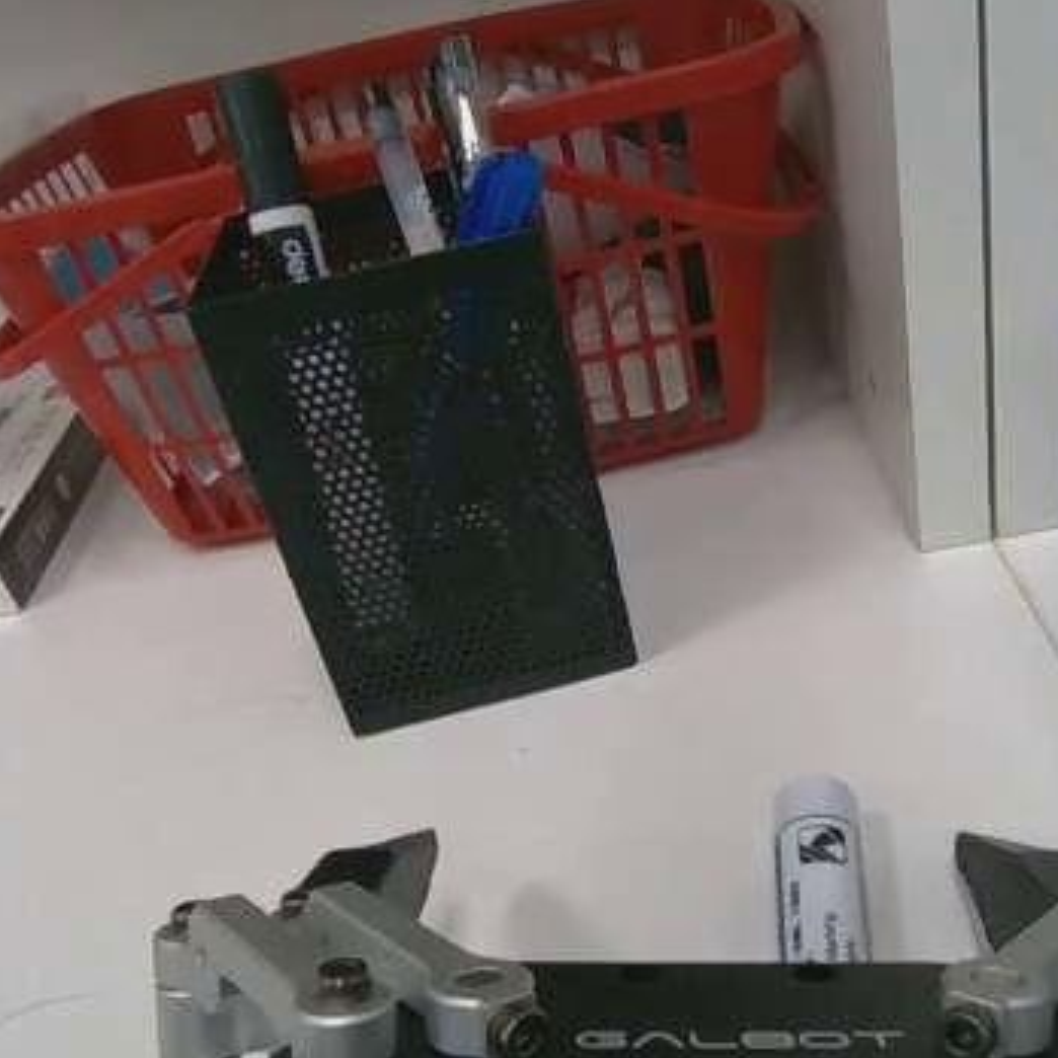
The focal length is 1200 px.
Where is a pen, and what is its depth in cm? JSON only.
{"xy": [822, 874], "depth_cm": 20.6}
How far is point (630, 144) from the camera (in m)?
0.31
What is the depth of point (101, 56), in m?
0.45
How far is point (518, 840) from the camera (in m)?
0.25
